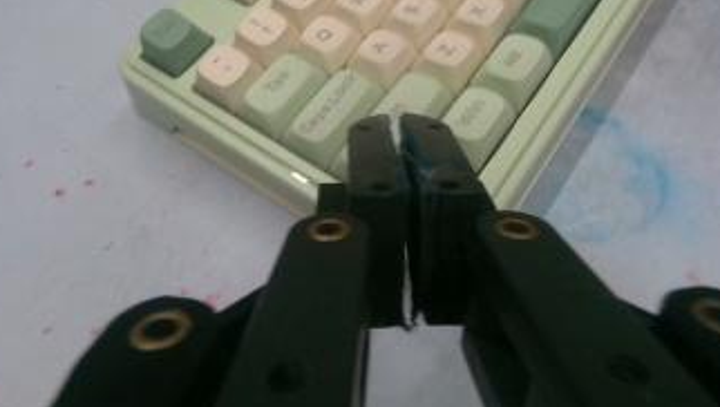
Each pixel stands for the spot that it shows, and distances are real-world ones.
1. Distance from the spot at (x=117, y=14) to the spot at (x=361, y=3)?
As the crow flies, the spot at (x=361, y=3) to the spot at (x=117, y=14) is 13.8 centimeters.
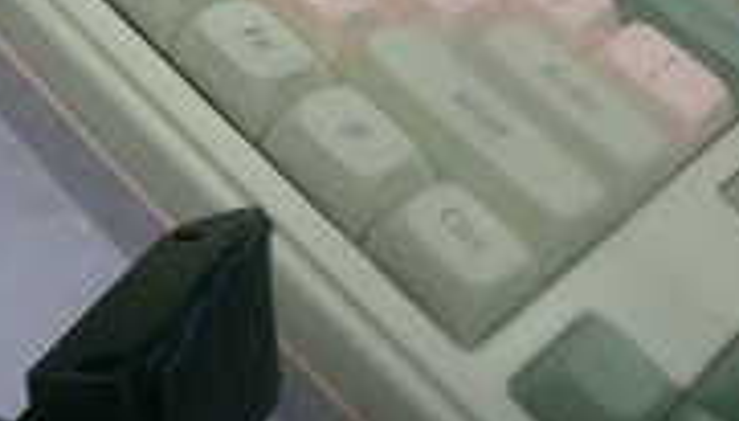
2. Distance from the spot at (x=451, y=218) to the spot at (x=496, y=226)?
As the crow flies, the spot at (x=496, y=226) to the spot at (x=451, y=218) is 0.7 centimeters.
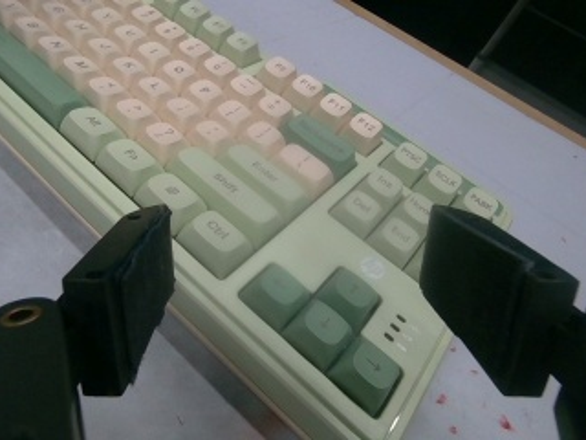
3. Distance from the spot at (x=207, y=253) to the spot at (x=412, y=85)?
As the crow flies, the spot at (x=412, y=85) to the spot at (x=207, y=253) is 28.3 centimeters.
